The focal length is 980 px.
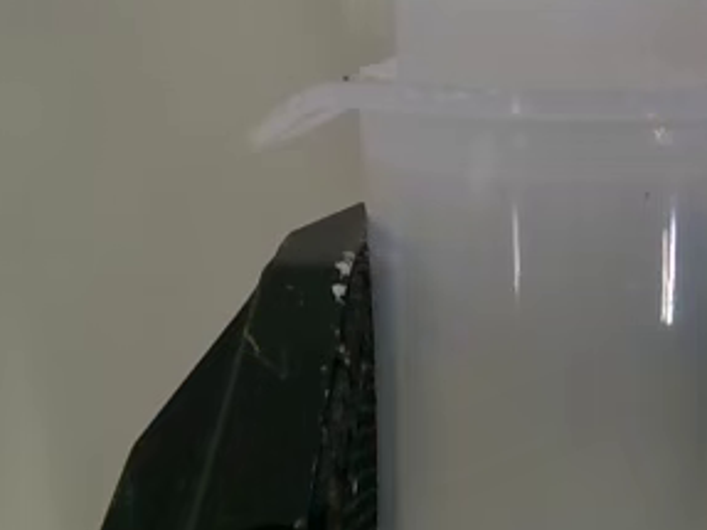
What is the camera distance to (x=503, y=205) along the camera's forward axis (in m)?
0.075

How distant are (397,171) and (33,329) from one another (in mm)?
51

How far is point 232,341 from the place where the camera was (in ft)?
0.240

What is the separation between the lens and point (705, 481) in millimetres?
79

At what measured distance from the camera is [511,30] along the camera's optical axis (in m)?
0.073

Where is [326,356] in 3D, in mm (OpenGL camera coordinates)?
(-2, -6, -71)

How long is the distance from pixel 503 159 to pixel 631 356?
0.019m

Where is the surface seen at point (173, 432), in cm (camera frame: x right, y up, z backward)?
(-1.2, -1.1, -6.9)

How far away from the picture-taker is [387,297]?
0.083 meters

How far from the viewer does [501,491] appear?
0.269 feet

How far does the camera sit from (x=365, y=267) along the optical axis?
8.4 centimetres

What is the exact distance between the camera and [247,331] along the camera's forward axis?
0.073 metres

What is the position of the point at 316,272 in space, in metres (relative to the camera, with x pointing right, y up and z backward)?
(-0.003, 0.000, -0.079)

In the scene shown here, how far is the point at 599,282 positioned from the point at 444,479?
0.022 m

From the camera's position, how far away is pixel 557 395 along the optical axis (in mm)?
78
